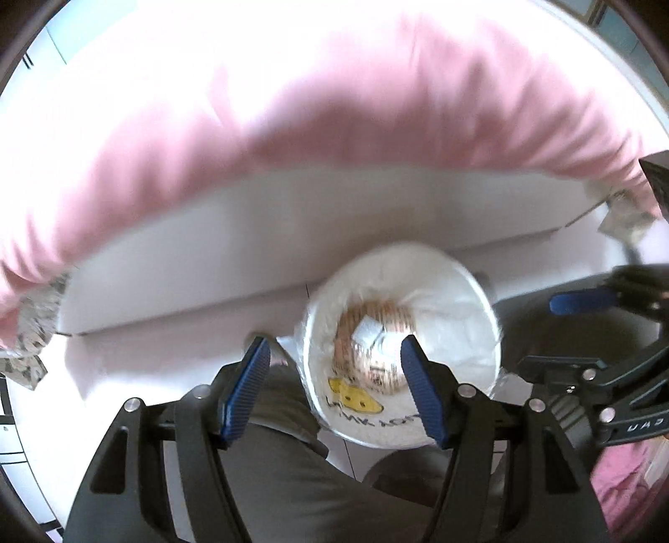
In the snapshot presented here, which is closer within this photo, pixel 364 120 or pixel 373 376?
pixel 364 120

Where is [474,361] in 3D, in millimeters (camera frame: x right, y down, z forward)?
(195, 119, 314)

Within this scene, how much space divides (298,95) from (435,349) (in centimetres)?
48.2

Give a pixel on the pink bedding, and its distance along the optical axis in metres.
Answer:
(335, 105), 0.070 metres

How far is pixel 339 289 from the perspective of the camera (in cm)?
31.7

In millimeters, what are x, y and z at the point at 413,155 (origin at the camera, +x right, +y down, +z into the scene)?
(34, -55, 102)

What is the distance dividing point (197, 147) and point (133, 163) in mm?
27

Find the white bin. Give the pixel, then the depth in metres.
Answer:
(449, 323), 0.378 metres

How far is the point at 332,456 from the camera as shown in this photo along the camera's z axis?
482mm

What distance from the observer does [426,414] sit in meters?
0.080

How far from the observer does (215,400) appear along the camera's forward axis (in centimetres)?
7.0

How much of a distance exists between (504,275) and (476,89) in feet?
2.169

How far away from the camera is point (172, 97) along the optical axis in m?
0.055

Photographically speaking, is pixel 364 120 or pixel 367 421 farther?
pixel 367 421

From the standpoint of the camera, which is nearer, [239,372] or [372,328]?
[239,372]

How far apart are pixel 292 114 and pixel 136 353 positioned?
743 millimetres

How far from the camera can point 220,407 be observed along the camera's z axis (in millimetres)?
67

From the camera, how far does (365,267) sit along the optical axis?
0.316 meters

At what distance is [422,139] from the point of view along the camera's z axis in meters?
0.093
